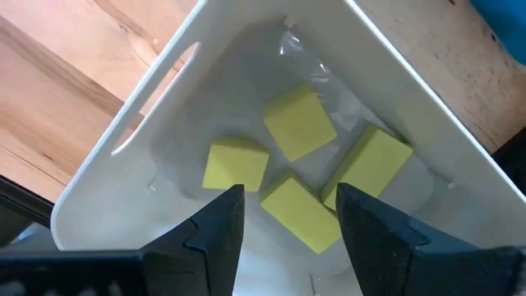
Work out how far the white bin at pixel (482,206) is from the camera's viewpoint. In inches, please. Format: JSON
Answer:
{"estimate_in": 6}
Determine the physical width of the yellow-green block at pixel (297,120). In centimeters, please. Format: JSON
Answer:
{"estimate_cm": 3}
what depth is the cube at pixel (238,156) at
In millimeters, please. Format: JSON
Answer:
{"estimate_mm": 164}
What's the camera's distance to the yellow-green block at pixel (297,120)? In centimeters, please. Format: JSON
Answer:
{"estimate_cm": 15}
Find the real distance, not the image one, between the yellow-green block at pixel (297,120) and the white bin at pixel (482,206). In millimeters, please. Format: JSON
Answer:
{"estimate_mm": 125}
